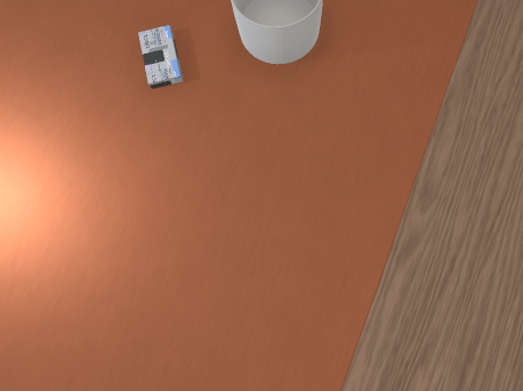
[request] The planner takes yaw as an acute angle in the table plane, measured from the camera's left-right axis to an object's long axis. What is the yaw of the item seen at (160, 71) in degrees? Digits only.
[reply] 77
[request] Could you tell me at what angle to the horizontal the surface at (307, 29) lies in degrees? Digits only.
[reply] 89
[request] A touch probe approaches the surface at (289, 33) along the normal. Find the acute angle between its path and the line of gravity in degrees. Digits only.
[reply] 90
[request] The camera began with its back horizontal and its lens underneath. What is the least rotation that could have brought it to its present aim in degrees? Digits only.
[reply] 12
